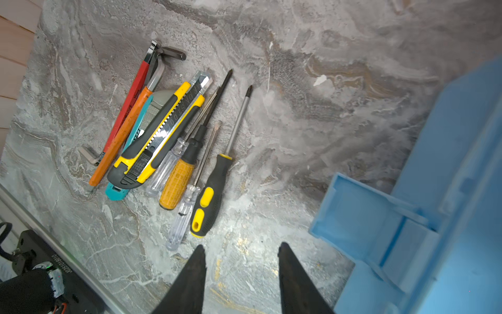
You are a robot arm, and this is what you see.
So to get the boxy light-blue handle at column 364, row 214 to the yellow-black cutter at column 163, row 130, are we moving it closer to the camera or farther from the camera?
Answer: Farther.
In the photo, does the yellow-black cutter at column 163, row 130 need to be moved right or left to come in line with the stationary gripper?
Answer: Right.
The boxy light-blue handle at column 364, row 214 doesn't move. Which way, right or left, does the yellow-black cutter at column 163, row 130 need to travel in the image to reach it?
Answer: Right.
Down or up in the picture: which way must the boxy light-blue handle at column 364, row 214 go to end up at the yellow-black cutter at column 163, row 130?
Answer: Up.
